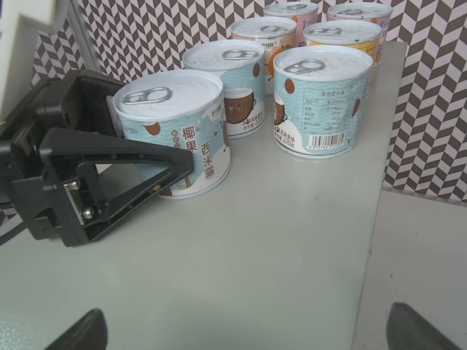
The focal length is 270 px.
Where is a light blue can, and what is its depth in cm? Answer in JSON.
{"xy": [321, 78], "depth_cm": 18.9}
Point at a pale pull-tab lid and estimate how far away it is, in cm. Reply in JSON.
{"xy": [154, 95], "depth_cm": 19.5}
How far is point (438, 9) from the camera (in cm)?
48.9
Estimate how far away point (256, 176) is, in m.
0.213
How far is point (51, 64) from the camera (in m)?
0.796
